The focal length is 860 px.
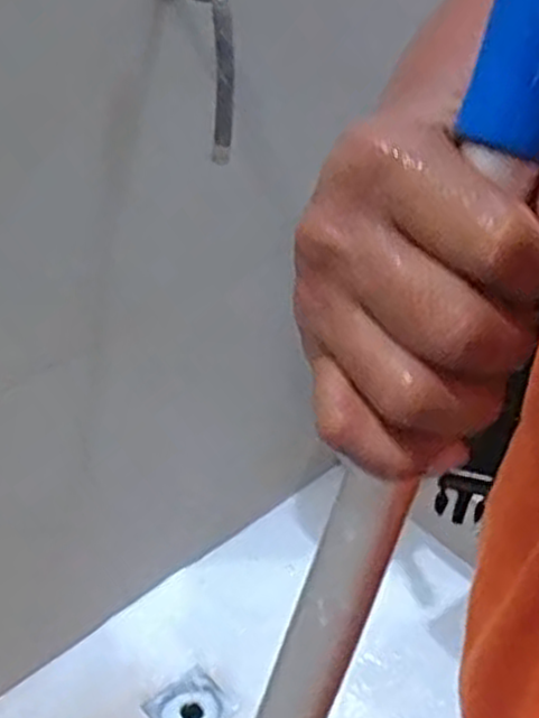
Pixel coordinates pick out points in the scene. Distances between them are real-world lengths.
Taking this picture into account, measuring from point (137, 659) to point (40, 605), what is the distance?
0.596 feet

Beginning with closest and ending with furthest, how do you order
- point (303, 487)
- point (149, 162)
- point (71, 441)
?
point (149, 162) < point (71, 441) < point (303, 487)

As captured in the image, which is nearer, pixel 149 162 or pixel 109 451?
pixel 149 162

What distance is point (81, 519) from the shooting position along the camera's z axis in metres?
1.391

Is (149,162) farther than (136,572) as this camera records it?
No

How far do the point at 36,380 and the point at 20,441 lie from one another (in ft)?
0.374

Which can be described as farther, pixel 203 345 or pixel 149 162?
pixel 203 345

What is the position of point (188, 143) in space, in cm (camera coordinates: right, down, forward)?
(-10.7, -28.6, 116.0)

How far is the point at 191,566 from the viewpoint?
152.3 cm

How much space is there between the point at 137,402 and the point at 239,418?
0.216 m

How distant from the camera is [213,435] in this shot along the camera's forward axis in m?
1.492

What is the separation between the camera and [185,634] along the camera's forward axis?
4.713ft

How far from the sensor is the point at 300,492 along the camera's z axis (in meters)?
1.620

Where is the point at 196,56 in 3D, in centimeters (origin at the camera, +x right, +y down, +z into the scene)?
(-8.9, -37.0, 107.0)

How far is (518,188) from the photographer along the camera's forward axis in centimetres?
23.4

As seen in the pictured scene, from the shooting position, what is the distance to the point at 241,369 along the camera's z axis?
1.474 metres

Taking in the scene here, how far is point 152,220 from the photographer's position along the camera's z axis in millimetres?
1203

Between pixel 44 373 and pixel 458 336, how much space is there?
1045mm

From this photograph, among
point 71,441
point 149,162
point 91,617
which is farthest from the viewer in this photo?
point 91,617

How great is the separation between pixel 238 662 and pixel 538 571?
3.858 ft

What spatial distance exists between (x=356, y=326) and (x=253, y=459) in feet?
4.363

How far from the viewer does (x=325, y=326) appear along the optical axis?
9.65 inches

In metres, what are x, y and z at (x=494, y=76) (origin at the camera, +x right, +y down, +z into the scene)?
(0.060, -0.075, 0.232)
